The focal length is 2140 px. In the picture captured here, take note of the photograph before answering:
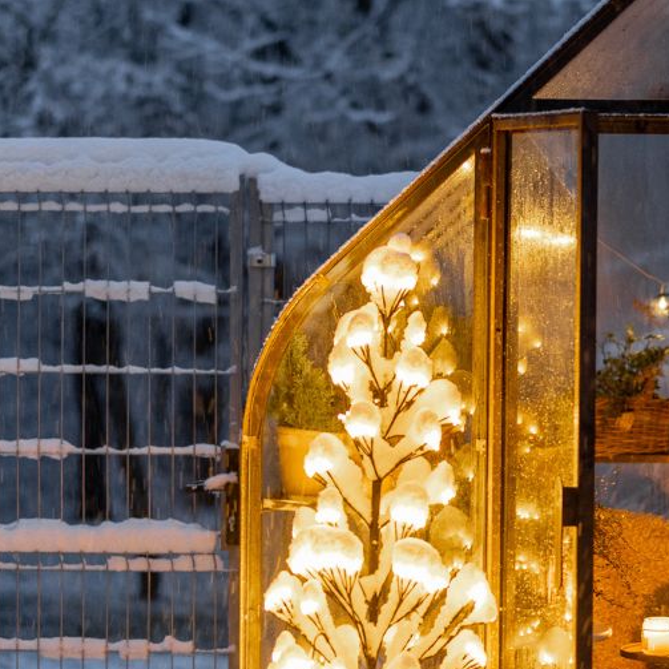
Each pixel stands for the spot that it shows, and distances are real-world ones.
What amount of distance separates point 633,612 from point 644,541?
0.24 m

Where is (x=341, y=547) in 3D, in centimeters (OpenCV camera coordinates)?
(2, 52, 527)

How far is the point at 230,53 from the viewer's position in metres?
12.6

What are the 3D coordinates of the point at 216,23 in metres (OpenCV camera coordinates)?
(-0.70, -1.85, 12.76)

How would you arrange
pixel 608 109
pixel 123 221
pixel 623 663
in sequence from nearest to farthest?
pixel 608 109
pixel 623 663
pixel 123 221

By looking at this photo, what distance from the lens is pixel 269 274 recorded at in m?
6.79

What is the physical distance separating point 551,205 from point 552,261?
5.5 inches

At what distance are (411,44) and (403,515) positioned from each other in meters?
7.65

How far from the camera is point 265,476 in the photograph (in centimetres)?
570

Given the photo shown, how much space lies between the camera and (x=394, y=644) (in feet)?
17.6

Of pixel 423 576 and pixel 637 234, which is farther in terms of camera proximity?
pixel 637 234

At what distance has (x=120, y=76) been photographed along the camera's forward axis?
40.8 feet

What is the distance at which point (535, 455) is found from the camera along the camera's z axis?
532cm

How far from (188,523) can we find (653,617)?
5.15ft

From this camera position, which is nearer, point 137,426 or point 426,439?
point 426,439

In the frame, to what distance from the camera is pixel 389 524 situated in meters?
5.47

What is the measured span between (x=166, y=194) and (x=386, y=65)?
463cm

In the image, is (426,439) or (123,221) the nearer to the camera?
(426,439)

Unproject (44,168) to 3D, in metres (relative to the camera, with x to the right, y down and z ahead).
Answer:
(-0.91, -0.52, 6.78)

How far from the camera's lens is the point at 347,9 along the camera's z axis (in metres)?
12.7

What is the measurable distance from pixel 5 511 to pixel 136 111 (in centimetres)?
248

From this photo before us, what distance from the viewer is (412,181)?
5875 mm

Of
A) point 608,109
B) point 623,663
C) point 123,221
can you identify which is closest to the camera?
point 608,109
